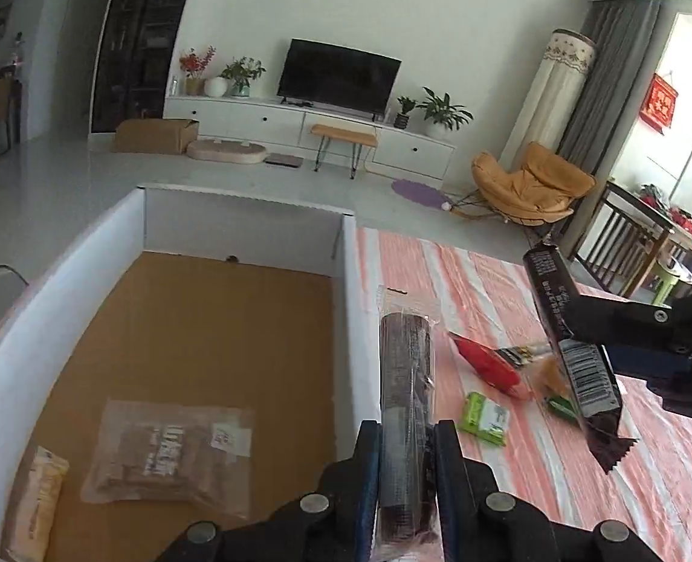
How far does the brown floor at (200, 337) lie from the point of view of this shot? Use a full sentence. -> The brown floor at (200, 337) lies at roughly 0.38 m from the camera.
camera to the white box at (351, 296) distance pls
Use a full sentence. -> The white box at (351, 296) appears at a camera distance of 0.33 m.
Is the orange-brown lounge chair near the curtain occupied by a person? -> No, nobody is sitting in the chair.
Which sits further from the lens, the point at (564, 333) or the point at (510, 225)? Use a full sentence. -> Of the point at (510, 225) and the point at (564, 333), the one with the larger depth is the point at (510, 225).
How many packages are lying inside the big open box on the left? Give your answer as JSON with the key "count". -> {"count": 2}
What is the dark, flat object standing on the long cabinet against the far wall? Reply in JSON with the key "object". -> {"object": "television"}
